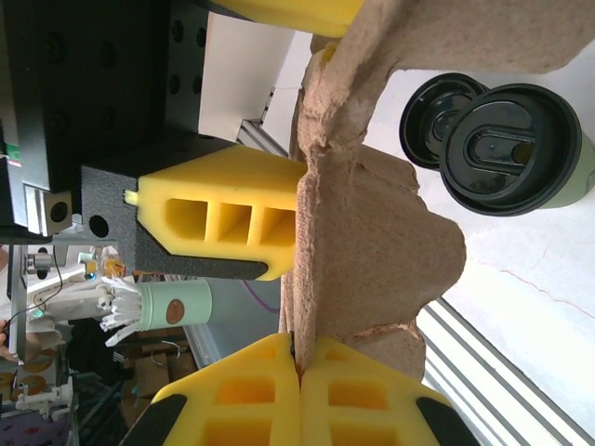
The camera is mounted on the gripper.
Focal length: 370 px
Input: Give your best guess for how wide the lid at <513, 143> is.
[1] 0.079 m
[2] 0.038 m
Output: 1
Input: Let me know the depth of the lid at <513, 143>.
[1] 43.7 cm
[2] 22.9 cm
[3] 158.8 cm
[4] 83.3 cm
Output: 2
